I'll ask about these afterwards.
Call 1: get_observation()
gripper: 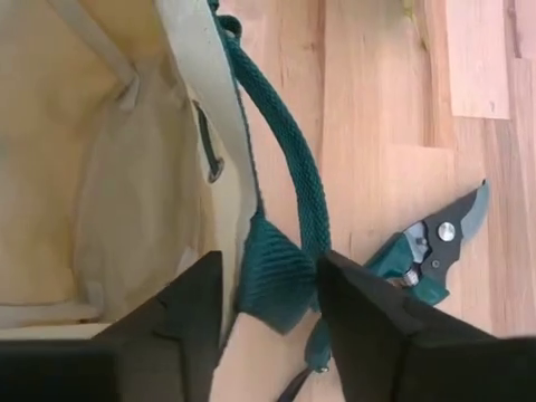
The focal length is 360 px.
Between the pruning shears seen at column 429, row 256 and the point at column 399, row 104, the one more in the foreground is the pruning shears seen at column 429, row 256.
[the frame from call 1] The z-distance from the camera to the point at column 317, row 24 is 28.3 cm.
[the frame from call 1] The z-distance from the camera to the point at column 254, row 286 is 10.2 cm.
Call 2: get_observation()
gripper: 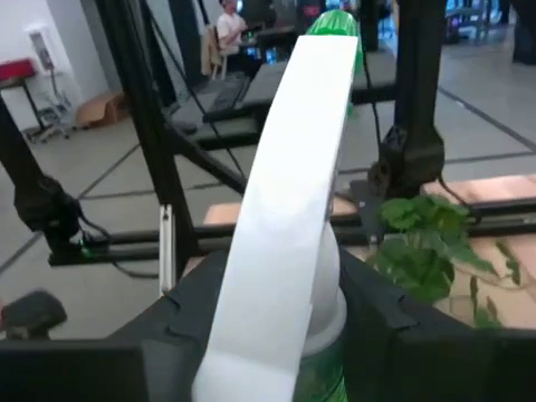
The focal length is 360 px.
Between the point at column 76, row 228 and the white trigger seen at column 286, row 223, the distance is 69.1 cm.
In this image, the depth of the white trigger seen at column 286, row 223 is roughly 6.9 cm.
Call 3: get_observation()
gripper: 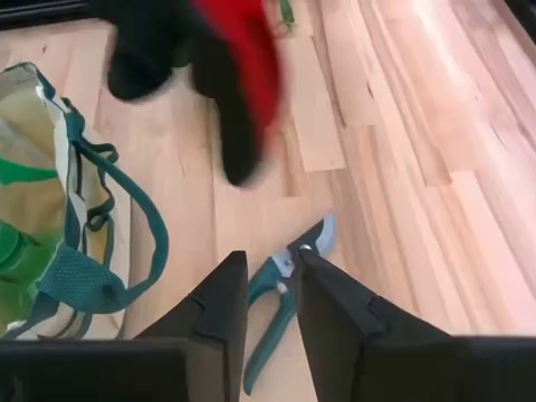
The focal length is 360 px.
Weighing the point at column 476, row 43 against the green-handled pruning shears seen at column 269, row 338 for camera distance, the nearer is the green-handled pruning shears seen at column 269, row 338.
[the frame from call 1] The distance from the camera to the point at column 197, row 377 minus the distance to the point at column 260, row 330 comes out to -16.3 cm.
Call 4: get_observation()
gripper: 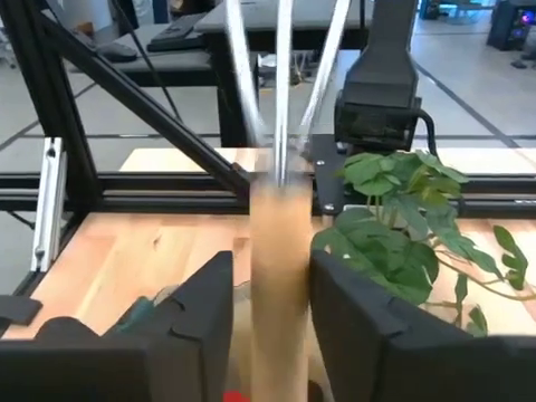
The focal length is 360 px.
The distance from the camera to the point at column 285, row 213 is 9.5 cm.
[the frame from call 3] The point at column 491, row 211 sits 35.0 cm from the camera.
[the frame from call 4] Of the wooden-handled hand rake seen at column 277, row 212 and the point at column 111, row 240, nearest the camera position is the wooden-handled hand rake seen at column 277, row 212.
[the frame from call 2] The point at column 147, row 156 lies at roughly 53.7 cm from the camera.
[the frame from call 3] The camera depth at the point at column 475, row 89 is 42.0 cm.
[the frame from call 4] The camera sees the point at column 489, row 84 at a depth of 350.0 cm.
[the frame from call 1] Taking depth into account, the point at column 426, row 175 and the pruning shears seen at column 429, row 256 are 5.9 cm apart.
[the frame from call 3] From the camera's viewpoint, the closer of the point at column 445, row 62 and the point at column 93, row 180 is the point at column 93, row 180.
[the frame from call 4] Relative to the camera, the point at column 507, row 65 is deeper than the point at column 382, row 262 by 366.9 cm.
